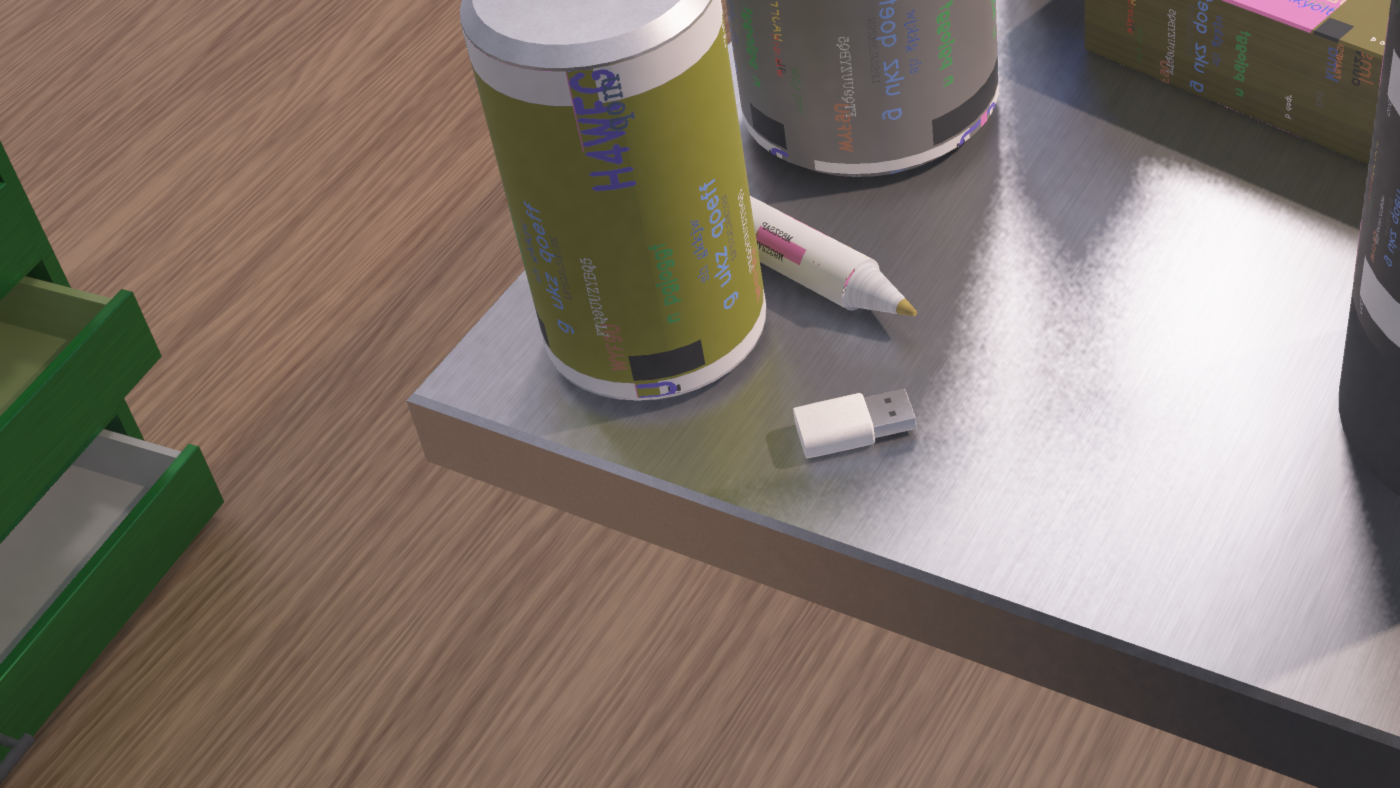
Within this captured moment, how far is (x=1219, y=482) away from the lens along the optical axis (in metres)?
0.502

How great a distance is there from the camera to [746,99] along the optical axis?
615 mm

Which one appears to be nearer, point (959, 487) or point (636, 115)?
point (636, 115)

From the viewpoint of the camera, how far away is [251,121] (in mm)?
2235

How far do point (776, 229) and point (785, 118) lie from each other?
45 millimetres

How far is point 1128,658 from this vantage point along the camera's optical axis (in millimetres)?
471

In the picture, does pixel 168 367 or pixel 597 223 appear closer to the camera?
pixel 597 223

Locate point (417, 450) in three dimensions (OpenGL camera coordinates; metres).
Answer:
(-0.264, -0.053, -1.812)

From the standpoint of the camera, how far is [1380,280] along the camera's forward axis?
462mm

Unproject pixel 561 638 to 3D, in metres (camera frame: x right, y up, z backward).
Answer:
(-0.116, -0.206, -1.628)

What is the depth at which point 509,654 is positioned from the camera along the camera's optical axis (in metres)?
1.623

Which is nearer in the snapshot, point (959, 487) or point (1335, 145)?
point (959, 487)

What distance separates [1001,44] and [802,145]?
9.4 cm

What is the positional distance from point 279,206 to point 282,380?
283 mm

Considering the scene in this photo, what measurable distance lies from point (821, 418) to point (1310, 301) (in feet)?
0.472

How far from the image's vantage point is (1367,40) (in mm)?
562

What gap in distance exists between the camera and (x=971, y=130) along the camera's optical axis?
1.994ft

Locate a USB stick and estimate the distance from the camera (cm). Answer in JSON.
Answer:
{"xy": [852, 421], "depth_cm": 52.4}
